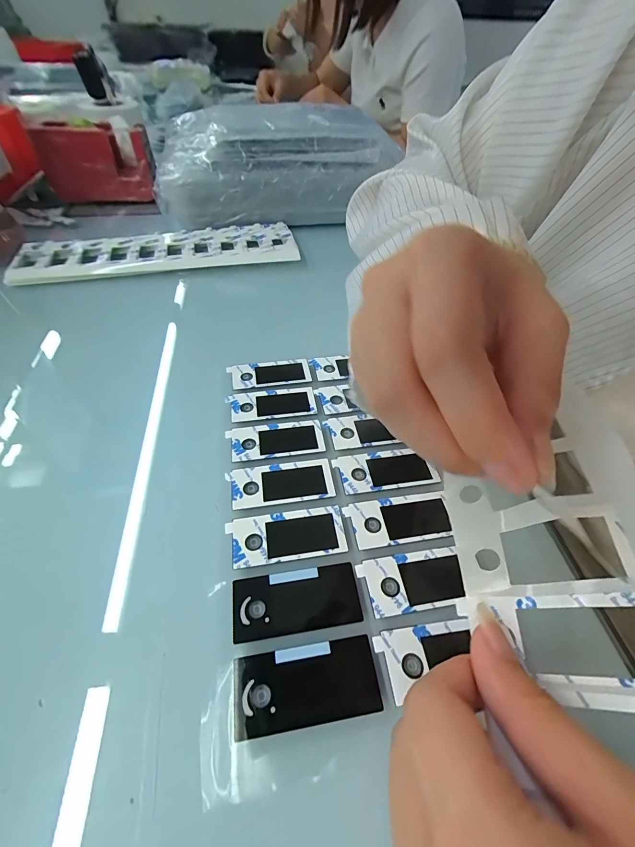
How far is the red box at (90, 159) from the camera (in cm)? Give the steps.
Endpoints: (40, 161), (152, 161)
True size: about 15.1 cm
Size in pixels = 152 - 40 = 112 px
Focal length: about 360 px
Depth = focal length * true size / size in pixels = 360 * 15.1 / 112 = 48.5 cm
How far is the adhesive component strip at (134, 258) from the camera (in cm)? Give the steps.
Endpoints: (7, 267), (297, 243)
True size: about 32.1 cm
Size in pixels = sqrt((297 - 7)^2 + (267 - 243)^2) = 291 px
Depth = focal length * true size / size in pixels = 360 * 32.1 / 291 = 39.7 cm
